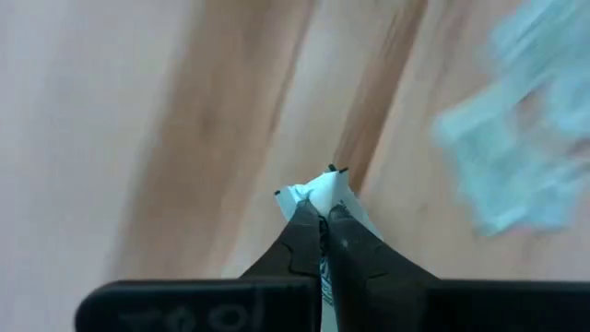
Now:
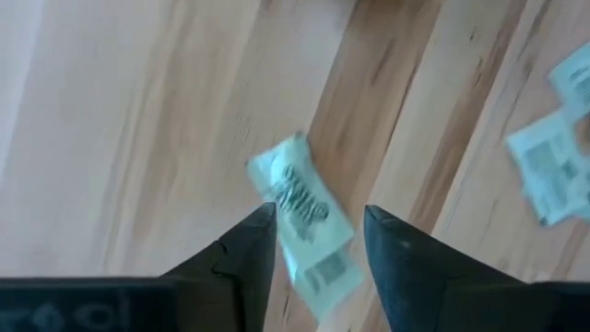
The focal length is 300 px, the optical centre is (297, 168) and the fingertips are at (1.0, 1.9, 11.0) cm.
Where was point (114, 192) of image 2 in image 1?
out of view
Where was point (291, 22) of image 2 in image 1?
out of view
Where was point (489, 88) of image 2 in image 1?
[408, 49]
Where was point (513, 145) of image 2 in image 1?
[446, 126]
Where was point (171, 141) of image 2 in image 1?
out of view
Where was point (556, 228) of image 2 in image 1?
[504, 236]
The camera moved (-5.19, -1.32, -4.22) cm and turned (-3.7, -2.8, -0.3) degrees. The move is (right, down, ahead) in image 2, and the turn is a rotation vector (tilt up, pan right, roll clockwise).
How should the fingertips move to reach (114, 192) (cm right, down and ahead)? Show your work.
Match in image 1: out of view, so can't triangulate
Depth ≈ 14.8 cm
Right of the camera = (x − centre x) × depth ÷ focal length = (114 − 297) × 14.8 ÷ 300 = -9.0 cm
Down from the camera = (y − centre y) × depth ÷ focal length = (192 − 168) × 14.8 ÷ 300 = 1.2 cm
From the fingertips = (right, down, depth) − fingertips = (-9.0, 1.2, 14.8) − (1.0, 1.9, 11.0) = (-10.0, -0.7, 3.8) cm
If I closed now, would that point be between the fingertips? no
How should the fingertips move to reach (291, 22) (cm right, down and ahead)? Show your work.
Match in image 1: out of view, so can't triangulate
Depth ≈ 14.6 cm
Right of the camera = (x − centre x) × depth ÷ focal length = (291 − 297) × 14.6 ÷ 300 = -0.3 cm
Down from the camera = (y − centre y) × depth ÷ focal length = (22 − 168) × 14.6 ÷ 300 = -7.1 cm
From the fingertips = (right, down, depth) − fingertips = (-0.3, -7.1, 14.6) − (1.0, 1.9, 11.0) = (-1.3, -9.0, 3.6) cm
If I closed now, would that point be between the fingertips? no
